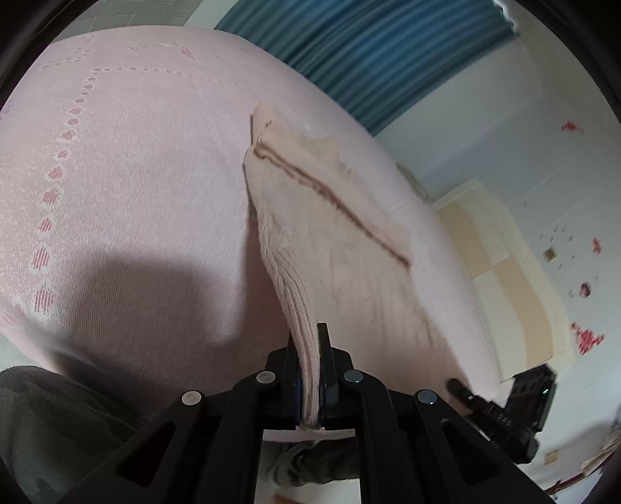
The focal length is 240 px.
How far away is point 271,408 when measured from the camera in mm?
68

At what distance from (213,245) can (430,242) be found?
0.922 metres

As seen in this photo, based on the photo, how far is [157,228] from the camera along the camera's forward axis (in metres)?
0.145

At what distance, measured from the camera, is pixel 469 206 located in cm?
159.8

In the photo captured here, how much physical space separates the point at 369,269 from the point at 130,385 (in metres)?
0.290

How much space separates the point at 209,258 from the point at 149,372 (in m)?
0.094

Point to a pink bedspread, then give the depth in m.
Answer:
(128, 186), 0.138 m

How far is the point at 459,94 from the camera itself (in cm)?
147.2

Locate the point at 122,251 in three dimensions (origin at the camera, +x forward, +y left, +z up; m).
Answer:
(0.118, 0.117, 0.011)

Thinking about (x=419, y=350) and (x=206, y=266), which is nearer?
(x=206, y=266)

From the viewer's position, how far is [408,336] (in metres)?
0.283

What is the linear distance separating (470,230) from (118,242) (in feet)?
6.528

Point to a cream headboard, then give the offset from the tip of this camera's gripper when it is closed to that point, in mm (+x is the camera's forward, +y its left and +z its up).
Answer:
[501, 279], offset (1078, -1304, -36)

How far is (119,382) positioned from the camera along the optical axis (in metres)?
0.086

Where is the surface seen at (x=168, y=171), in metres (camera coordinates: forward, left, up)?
(0.172, 0.122, 0.086)

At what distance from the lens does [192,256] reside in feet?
0.518

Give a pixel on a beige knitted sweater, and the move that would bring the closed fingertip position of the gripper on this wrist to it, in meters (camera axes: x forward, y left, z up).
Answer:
[334,240], offset (0.155, -0.034, 0.069)

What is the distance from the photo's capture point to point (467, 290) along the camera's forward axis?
1.196 m

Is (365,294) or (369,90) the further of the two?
(369,90)
